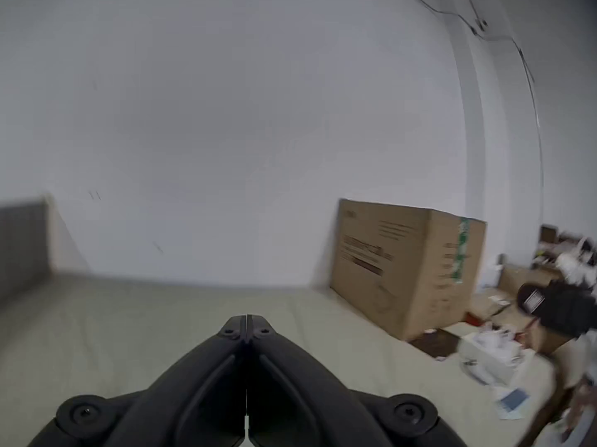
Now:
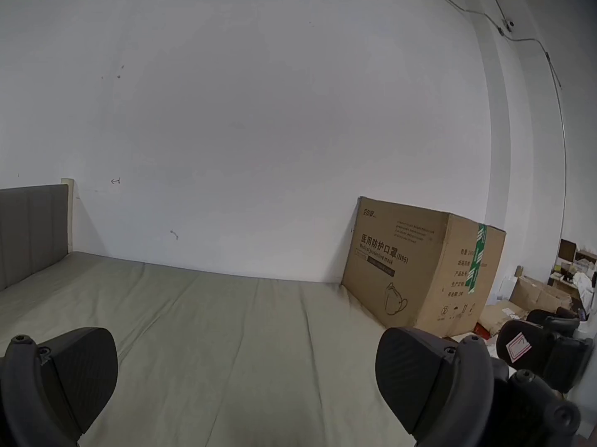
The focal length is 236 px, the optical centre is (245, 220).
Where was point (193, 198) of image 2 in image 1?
[175, 209]
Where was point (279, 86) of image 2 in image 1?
[257, 94]
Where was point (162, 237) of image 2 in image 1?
[146, 251]
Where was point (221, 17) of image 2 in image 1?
[198, 25]
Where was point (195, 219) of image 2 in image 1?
[178, 231]
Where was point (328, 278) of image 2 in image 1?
[315, 282]
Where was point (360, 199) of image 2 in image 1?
[341, 201]
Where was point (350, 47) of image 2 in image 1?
[325, 53]
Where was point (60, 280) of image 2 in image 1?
[45, 301]
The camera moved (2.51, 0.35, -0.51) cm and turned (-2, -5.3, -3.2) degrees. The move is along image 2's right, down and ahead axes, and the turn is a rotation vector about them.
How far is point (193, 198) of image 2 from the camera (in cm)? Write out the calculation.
In image 1: (175, 209)
Lens distortion: small
Corrected for the turn = (175, 209) rotated by (2, 5.3, 3.2) degrees = (199, 198)
Parallax in x = 199 − 193 = 6 px, too small to triangulate
Depth ≈ 110.0 cm
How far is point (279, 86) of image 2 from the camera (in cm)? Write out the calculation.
In image 1: (257, 94)
Lens distortion: too large to triangulate
Depth ≈ 104.7 cm
